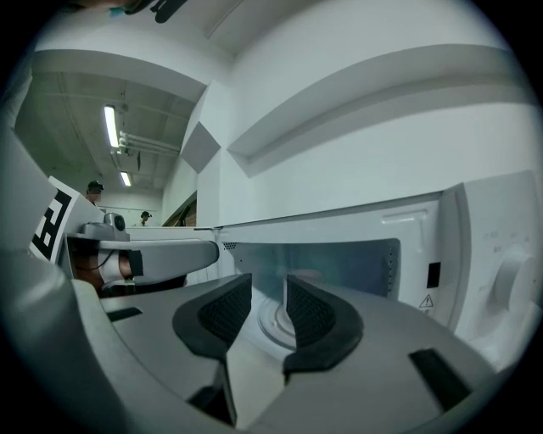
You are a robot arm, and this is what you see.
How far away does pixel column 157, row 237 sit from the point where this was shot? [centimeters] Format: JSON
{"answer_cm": 17.7}
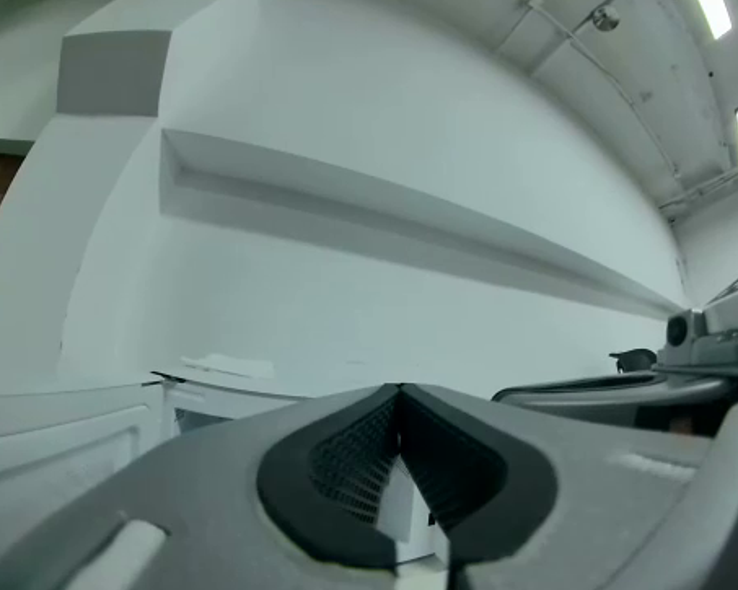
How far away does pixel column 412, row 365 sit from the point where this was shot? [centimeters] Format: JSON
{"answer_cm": 67.2}
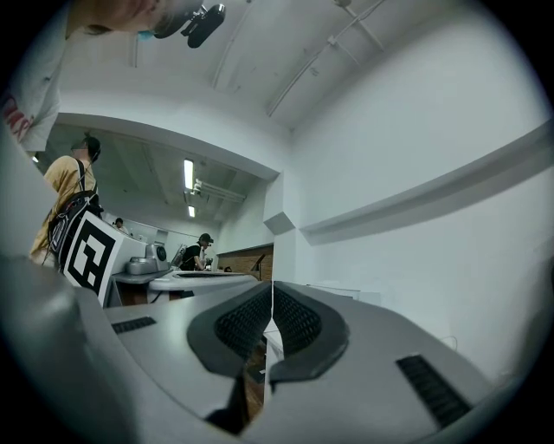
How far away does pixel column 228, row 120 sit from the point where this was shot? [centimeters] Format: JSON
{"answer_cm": 128.6}
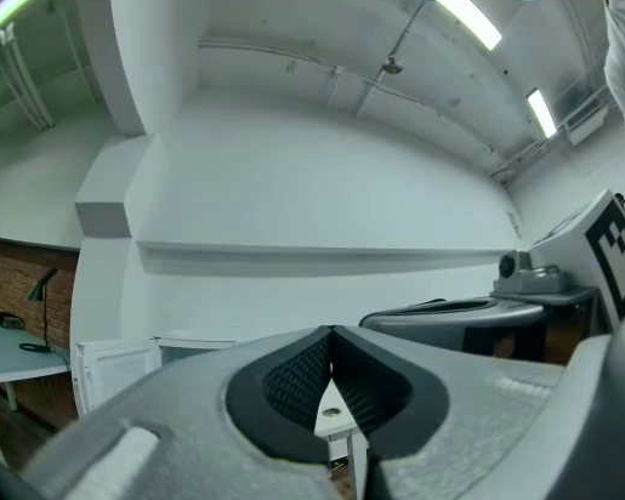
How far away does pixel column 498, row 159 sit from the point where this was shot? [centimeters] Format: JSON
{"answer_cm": 215.8}
